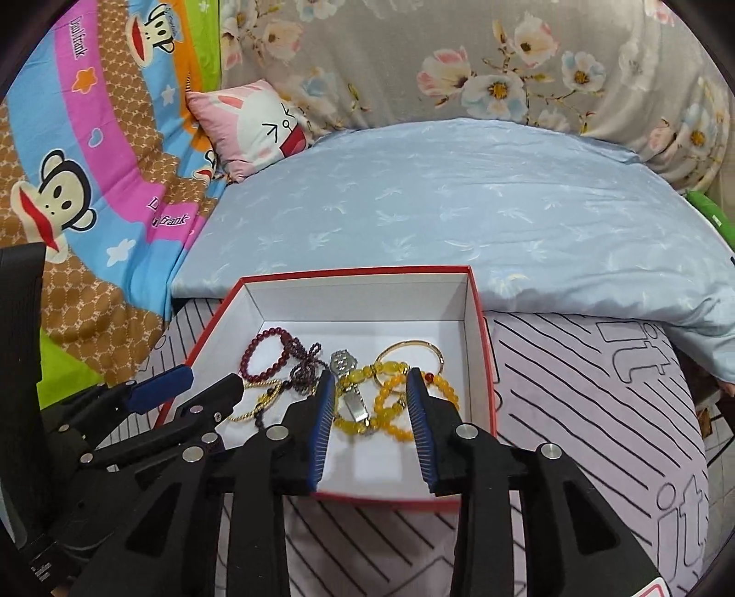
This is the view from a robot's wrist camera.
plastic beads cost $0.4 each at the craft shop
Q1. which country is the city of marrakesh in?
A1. marrakesh is in morocco.

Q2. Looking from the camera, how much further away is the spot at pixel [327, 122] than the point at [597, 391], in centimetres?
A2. 68

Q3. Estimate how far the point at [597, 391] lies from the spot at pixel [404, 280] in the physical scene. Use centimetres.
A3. 20

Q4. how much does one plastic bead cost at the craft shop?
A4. one plastic bead costs $0.4.

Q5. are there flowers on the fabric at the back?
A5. yes, there are

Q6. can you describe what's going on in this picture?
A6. a black gripper is reaching toward an open white box with a red rim that holds bracelets and a watch. the box sits on a bed with a patterned sheet, and there's a light blue cover behind it. a pink and white cartoon pillow and some colorful fabric with monkey faces are off to the left.

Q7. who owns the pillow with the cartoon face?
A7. can't tell from the photo

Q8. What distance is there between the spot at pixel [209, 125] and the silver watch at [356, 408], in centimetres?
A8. 85

